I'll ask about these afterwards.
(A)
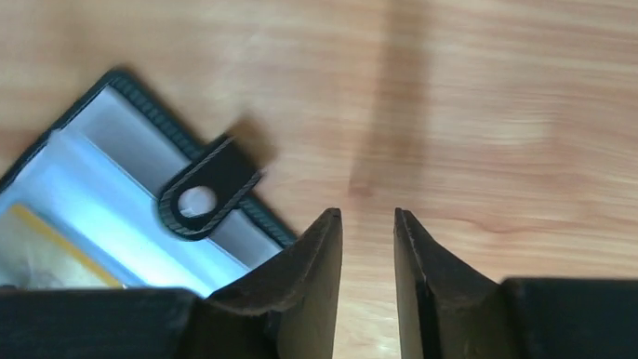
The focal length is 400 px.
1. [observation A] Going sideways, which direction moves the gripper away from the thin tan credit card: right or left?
right
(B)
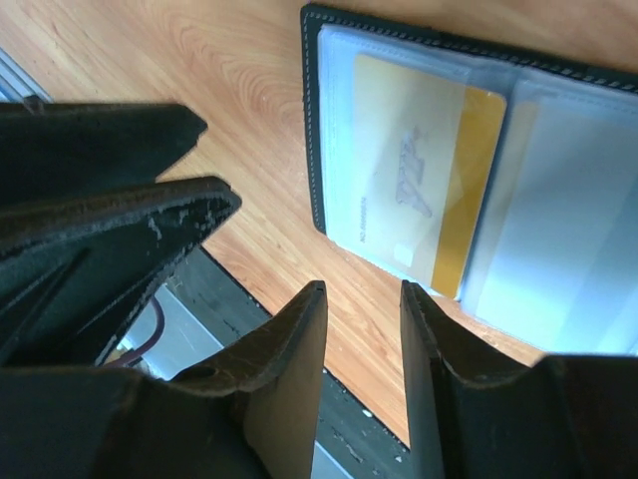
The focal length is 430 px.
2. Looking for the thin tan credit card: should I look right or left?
right
